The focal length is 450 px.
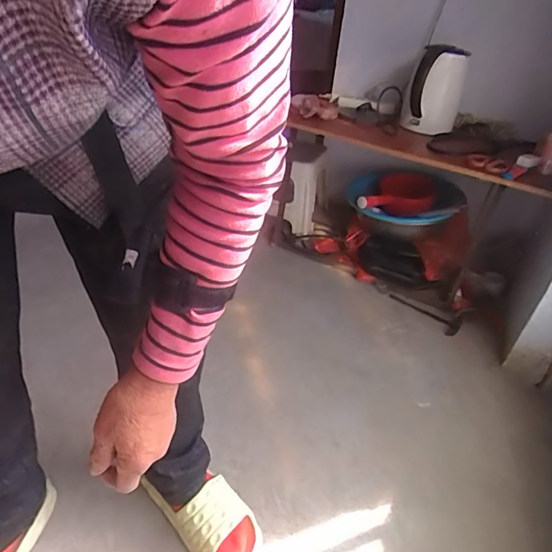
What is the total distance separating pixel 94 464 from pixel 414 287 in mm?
1052

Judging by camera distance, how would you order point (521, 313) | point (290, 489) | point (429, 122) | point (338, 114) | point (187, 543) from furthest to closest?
point (338, 114) > point (429, 122) > point (521, 313) > point (290, 489) > point (187, 543)

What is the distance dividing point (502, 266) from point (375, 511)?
822 mm

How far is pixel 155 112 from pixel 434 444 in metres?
0.85

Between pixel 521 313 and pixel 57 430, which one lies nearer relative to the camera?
pixel 57 430

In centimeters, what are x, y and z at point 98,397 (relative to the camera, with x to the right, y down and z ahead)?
(-38.2, 26.3, 97.0)

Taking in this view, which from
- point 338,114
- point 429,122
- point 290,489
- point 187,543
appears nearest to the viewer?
point 187,543

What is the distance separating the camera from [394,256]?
1363 millimetres

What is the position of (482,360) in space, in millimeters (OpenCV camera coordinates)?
(530, 217, 1156)

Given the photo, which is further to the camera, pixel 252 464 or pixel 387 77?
pixel 387 77

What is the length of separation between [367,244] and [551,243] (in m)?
0.52

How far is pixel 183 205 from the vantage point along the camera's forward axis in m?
0.36

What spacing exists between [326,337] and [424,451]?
38.0cm

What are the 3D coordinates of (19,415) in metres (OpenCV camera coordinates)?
(-0.349, 0.190, 0.614)

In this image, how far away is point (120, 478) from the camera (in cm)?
42.6

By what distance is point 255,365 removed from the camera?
43.43 inches

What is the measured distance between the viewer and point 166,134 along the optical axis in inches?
17.83

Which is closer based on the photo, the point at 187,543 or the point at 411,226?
the point at 187,543

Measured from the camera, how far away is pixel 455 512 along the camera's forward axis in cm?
84.2

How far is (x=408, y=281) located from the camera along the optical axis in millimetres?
1305

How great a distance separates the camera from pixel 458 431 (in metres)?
0.97

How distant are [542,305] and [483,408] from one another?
11.13 inches

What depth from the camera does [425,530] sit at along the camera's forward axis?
0.81 metres
